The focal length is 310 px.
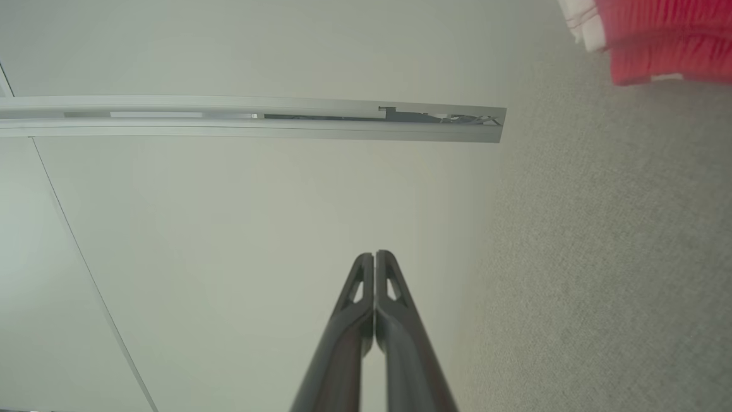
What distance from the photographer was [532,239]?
273mm

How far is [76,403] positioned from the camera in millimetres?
893

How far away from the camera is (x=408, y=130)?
64.4cm

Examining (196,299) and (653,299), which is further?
(196,299)

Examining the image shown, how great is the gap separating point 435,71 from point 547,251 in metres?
0.476

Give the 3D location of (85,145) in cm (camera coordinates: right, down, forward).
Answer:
(-56.3, -12.2, 62.8)

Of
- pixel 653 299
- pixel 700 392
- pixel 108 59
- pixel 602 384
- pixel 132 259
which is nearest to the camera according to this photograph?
pixel 700 392

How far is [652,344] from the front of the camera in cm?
14.7

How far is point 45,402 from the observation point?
894 millimetres

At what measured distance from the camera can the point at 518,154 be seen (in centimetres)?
31.9

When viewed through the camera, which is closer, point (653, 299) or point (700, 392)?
point (700, 392)

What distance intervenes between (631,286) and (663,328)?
1.05 inches

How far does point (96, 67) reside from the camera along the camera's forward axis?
59.0 centimetres

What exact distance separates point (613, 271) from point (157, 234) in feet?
2.682

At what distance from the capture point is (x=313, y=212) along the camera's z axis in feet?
2.339

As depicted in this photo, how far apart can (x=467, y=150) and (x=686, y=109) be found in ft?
1.777

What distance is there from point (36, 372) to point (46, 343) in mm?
147

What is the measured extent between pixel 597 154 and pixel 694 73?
0.083 metres

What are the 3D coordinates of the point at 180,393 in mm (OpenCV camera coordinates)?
(-571, 574, 900)

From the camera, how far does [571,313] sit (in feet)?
0.690

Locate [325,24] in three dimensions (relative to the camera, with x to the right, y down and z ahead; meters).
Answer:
(-0.074, -0.332, 0.597)

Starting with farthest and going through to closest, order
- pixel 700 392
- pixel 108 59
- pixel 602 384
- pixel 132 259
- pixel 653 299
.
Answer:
1. pixel 132 259
2. pixel 108 59
3. pixel 602 384
4. pixel 653 299
5. pixel 700 392
